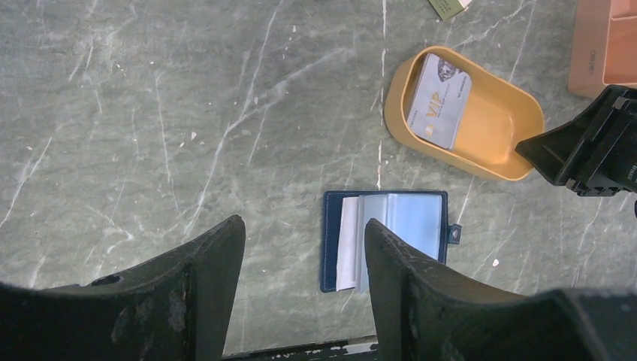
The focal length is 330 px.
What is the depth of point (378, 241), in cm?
11.4
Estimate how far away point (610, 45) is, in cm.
44.3
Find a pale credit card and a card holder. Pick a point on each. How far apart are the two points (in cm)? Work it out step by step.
Pale credit card: at (443, 88), depth ≈ 34.2 cm
Card holder: at (333, 197), depth ≈ 32.5 cm
Difference across the image ≈ 16.4 cm
Depth difference = 34.2 - 32.5 = 1.7 cm
Straight-line distance = √(difference across the image² + depth difference²) = √(16.4² + 1.7²) = 16.5 cm
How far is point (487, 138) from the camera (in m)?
0.395
